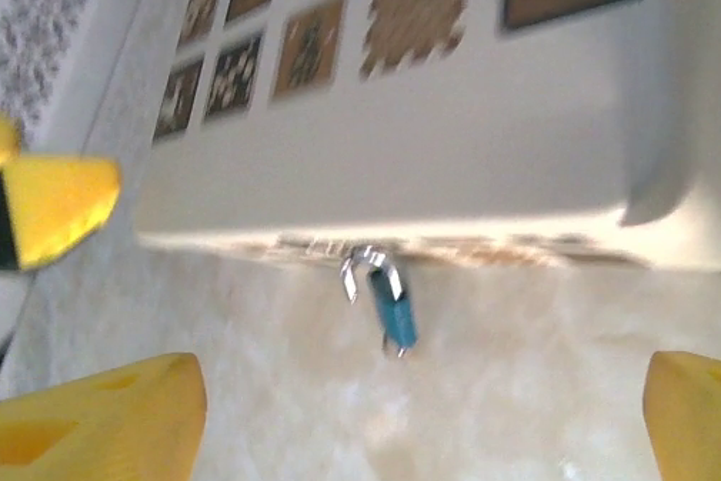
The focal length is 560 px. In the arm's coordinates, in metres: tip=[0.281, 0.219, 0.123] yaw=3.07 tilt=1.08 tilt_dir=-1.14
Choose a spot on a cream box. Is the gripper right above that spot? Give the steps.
Cream box: at (507, 142)
Spot straight below the gripper: (665, 400)
Error right in the picture: about 0.004 m
Error up in the picture: about 0.052 m
Picture right, in the arm's axes = (cos(yaw), sin(yaw)) = (cos(3.07), sin(3.07)) = (-0.997, 0.072)
Picture up, in the arm's axes = (-sin(yaw), cos(yaw)) = (-0.072, -0.997)
Move = error right * picture right + error up * picture up = 0.004 * (-0.997, 0.072) + 0.052 * (-0.072, -0.997) = (-0.008, -0.052) m
Target = tip + move = (0.281, 0.219) + (-0.008, -0.052) = (0.273, 0.167) m
Distance to move = sqrt((-0.008)^2 + (-0.052)^2) = 0.053 m
Lined up (within 0.02 m)? 0.053 >= 0.02, so no
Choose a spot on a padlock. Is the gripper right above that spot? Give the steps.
Padlock: at (390, 307)
Spot straight below the gripper: (665, 400)
Error right in the picture: about -0.086 m
Error up in the picture: about 0.035 m
Picture right, in the arm's axes = (cos(yaw), sin(yaw)) = (cos(3.07), sin(3.07)) = (-0.997, 0.072)
Picture up, in the arm's axes = (-sin(yaw), cos(yaw)) = (-0.072, -0.997)
Move = error right * picture right + error up * picture up = -0.086 * (-0.997, 0.072) + 0.035 * (-0.072, -0.997) = (0.083, -0.041) m
Target = tip + move = (0.281, 0.219) + (0.083, -0.041) = (0.364, 0.178) m
Distance to move = sqrt(0.083^2 + (-0.041)^2) = 0.093 m
Lined up (within 0.02 m)? 0.093 >= 0.02, so no
